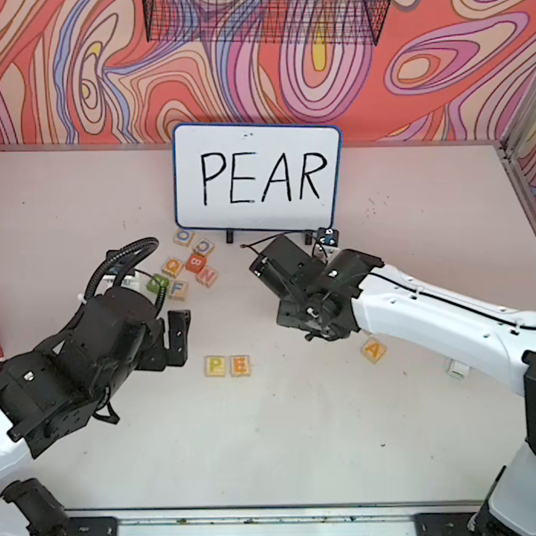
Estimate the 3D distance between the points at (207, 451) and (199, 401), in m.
0.08
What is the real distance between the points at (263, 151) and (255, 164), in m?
0.03
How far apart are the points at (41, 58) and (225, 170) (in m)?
0.43
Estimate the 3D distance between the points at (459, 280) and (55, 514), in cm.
76.2
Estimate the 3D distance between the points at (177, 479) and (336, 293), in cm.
43.8
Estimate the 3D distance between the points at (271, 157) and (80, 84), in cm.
43.0
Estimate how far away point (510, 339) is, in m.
0.49
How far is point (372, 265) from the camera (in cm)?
61.1
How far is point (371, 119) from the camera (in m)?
1.22
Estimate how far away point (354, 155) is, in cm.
120.4
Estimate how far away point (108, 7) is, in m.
1.01
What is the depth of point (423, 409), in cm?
86.8
